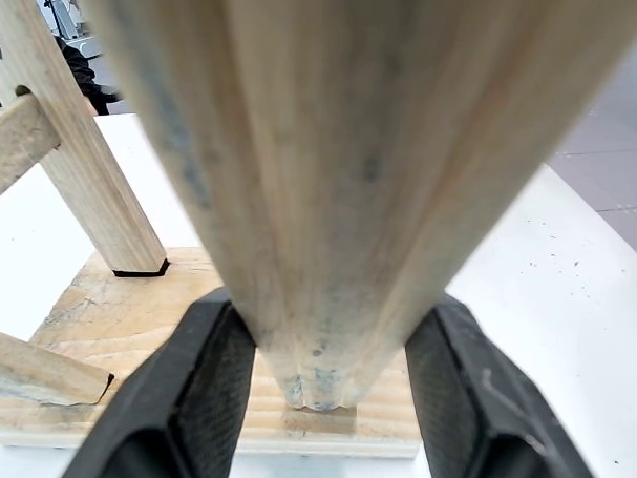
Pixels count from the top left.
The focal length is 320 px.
I'd like to know the distance between point column 299, row 447 and point column 36, row 378.
A) 1.9in
B) 4.1in
C) 0.4in
D) 0.9in
-> B
I'd like to know the distance between point column 199, row 326 and point column 90, row 145.
A) 1.4in
B) 2.9in
C) 5.8in
D) 0.7in
-> C
I'd like to know the distance between point column 352, row 333 and point column 104, row 371.
A) 5.4in
B) 10.7in
-> A
In this picture, how far from the camera is point column 352, row 333?
A) 2.8in
B) 1.6in
-> A
Estimate how far from the lens point column 36, row 378 is.
A) 1.3in
B) 4.5in
C) 3.0in
D) 1.9in
-> B
Which is the more faraway one, point column 299, row 447 or point column 90, row 145?
A) point column 299, row 447
B) point column 90, row 145
-> B
Please report the distance between the lens and point column 104, row 371.
A) 3.0in
B) 5.8in
-> B
Does point column 62, row 69 or point column 199, row 326 sit farther from the camera?
A) point column 199, row 326
B) point column 62, row 69
-> B
